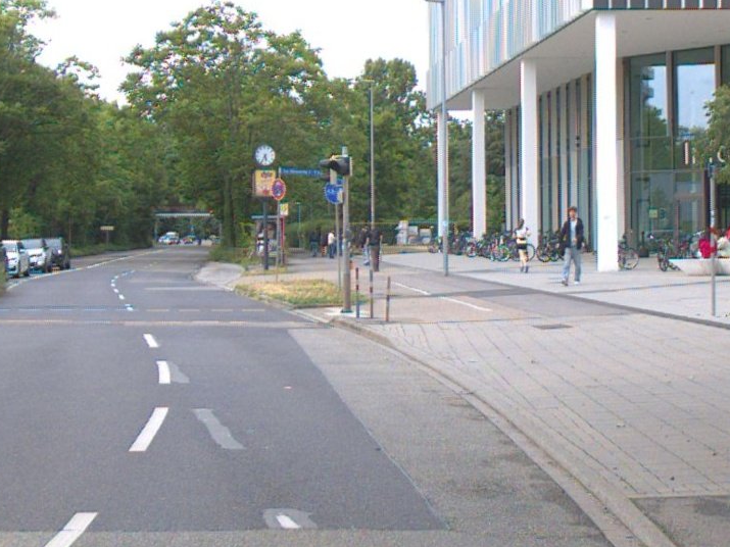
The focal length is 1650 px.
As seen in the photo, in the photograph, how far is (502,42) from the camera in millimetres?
69229

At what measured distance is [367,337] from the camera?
25.9 meters

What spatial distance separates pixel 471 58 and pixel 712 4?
2569 cm

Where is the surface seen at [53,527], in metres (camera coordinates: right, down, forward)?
(-1.67, 1.29, 8.85)

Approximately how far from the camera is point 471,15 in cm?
7808

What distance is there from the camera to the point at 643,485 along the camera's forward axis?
32.7ft

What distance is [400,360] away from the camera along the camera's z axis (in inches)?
826

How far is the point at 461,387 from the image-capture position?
1719 cm

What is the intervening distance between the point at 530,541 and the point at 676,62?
6015 centimetres

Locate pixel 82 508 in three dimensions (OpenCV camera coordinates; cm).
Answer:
(-160, 127, 938)

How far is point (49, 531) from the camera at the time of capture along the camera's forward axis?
857cm

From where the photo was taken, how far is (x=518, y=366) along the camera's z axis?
63.1 ft

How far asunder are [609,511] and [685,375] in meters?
7.89

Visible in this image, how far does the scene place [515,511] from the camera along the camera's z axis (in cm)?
928

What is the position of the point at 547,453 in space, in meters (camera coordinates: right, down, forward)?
(1.32, 1.24, 11.90)

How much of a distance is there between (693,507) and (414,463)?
105 inches
